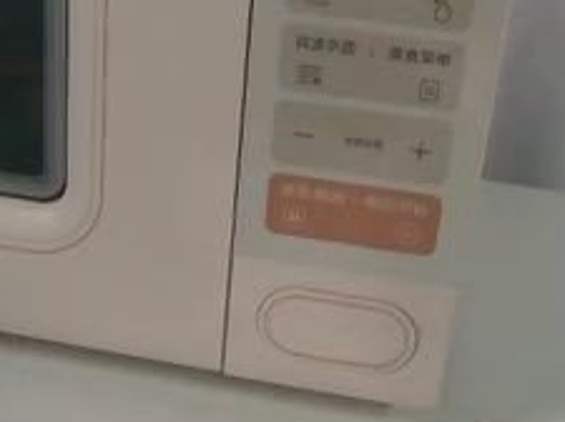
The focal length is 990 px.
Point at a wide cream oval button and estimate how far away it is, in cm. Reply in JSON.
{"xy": [320, 325], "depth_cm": 35.7}
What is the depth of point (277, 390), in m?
0.391
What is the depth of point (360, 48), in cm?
31.7
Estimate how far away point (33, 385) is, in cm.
38.1
